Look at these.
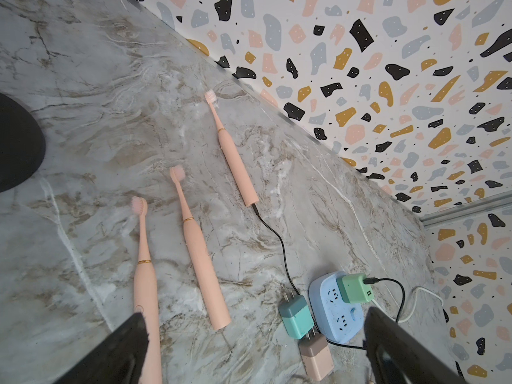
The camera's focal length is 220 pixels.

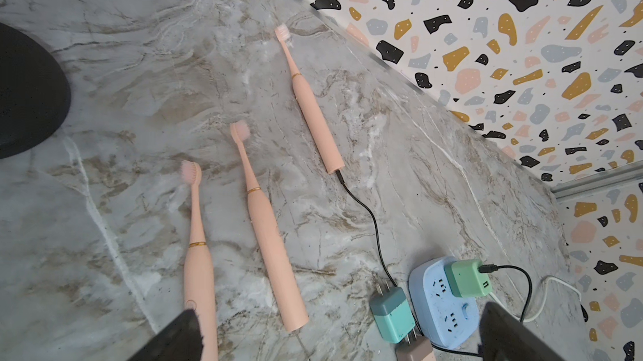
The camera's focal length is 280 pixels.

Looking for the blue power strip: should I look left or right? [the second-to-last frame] right
